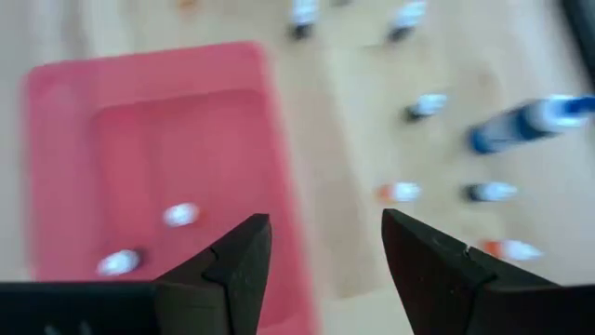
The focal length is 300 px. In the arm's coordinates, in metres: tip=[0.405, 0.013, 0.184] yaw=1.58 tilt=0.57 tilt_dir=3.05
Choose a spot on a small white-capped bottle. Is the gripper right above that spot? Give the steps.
Small white-capped bottle: pixel (495, 191)
Where the gripper would land: (294, 227)
Error right in the image ~ 0.183 m
Error up in the image ~ 0.033 m
Image right, in the arm's axes = (cos(yaw), sin(yaw)) = (cos(1.58), sin(1.58)) = (-0.009, 1.000)
Image up, in the arm's axes = (-sin(yaw), cos(yaw)) = (-1.000, -0.009)
Move = error right * image right + error up * image up = 0.183 * (-0.009, 1.000) + 0.033 * (-1.000, -0.009) = (-0.035, 0.183) m
Target = tip + move = (0.405, 0.013) + (-0.035, 0.183) = (0.370, 0.196) m
Distance to move = sqrt((-0.035)**2 + 0.183**2) = 0.186 m
Lined up (within 0.02 m)? 0.186 >= 0.02, so no
